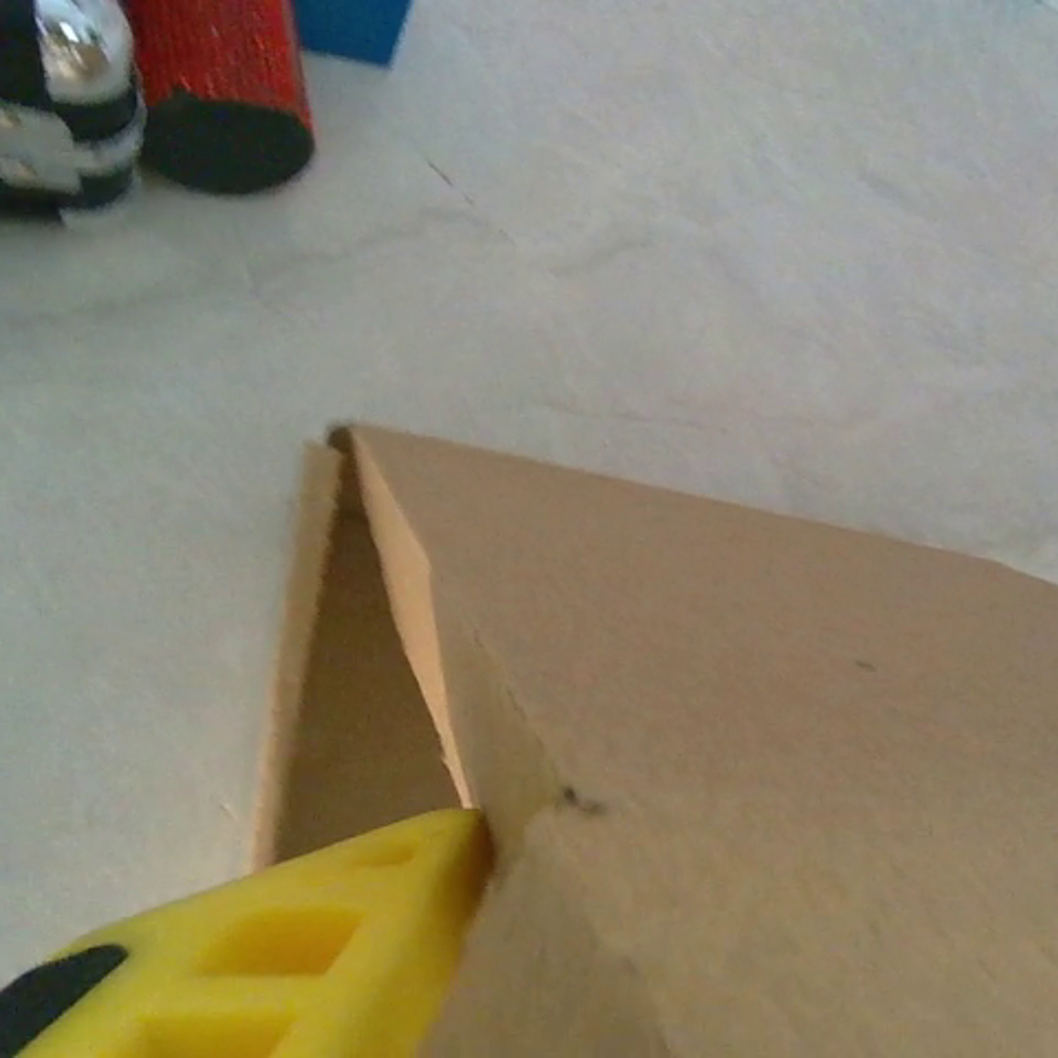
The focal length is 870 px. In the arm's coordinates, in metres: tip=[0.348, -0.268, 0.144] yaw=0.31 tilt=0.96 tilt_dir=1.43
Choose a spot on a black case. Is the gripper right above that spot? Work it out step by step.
Black case: at (45, 155)
Going straight down, the gripper lands at: (369, 867)
Offset right in the picture ≈ -0.085 m
Offset up in the picture ≈ 0.125 m
Picture right, in the arm's axes = (cos(yaw), sin(yaw)) = (cos(0.31), sin(0.31)) = (0.952, 0.305)
Picture up, in the arm's axes = (-sin(yaw), cos(yaw)) = (-0.305, 0.952)
Move = offset right × picture right + offset up × picture up = -0.085 × (0.952, 0.305) + 0.125 × (-0.305, 0.952) = (-0.119, 0.093) m
Target = tip + move = (0.348, -0.268) + (-0.119, 0.093) = (0.229, -0.175) m
Length of the move = √((-0.119)² + 0.093²) = 0.151 m
Lined up (within 0.02 m)? 0.151 ≥ 0.02, so no
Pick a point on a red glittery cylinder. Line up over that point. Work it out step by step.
Red glittery cylinder: at (217, 60)
Going straight down, the gripper lands at: (369, 867)
Offset right in the picture ≈ -0.062 m
Offset up in the picture ≈ 0.162 m
Picture right, in the arm's axes = (cos(yaw), sin(yaw)) = (cos(0.31), sin(0.31)) = (0.952, 0.305)
Picture up, in the arm's axes = (-sin(yaw), cos(yaw)) = (-0.305, 0.952)
Move = offset right × picture right + offset up × picture up = -0.062 × (0.952, 0.305) + 0.162 × (-0.305, 0.952) = (-0.108, 0.135) m
Target = tip + move = (0.348, -0.268) + (-0.108, 0.135) = (0.240, -0.133) m
Length of the move = √((-0.108)² + 0.135²) = 0.173 m
Lined up before the move (within 0.02 m)? 0.173 ≥ 0.02, so no
